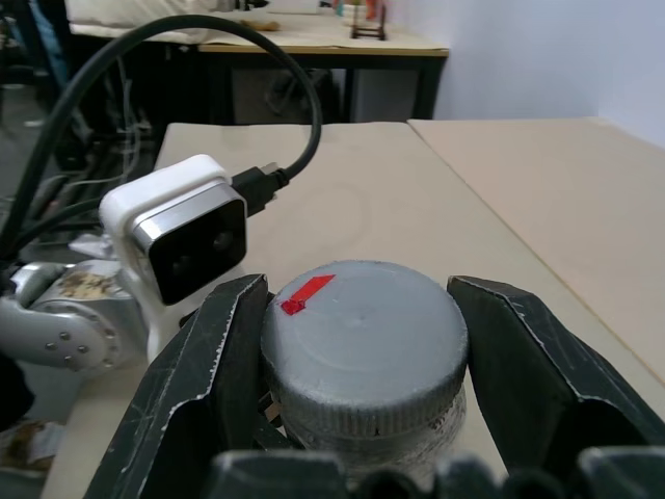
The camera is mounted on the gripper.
The distance between the lens and the grey lid is 3in.
